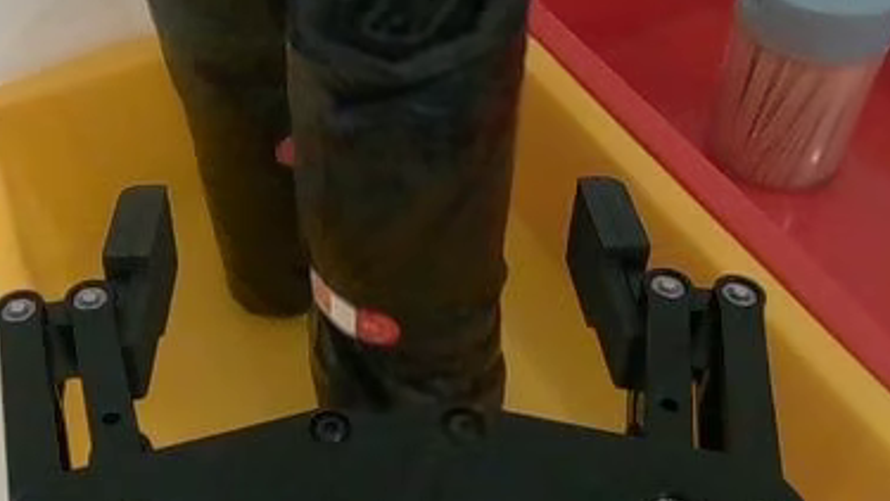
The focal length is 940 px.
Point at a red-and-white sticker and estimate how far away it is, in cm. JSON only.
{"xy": [378, 331], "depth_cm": 19.9}
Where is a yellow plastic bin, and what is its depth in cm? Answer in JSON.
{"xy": [55, 141], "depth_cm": 32.5}
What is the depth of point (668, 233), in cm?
25.4
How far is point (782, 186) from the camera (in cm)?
34.7
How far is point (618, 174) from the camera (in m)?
0.271
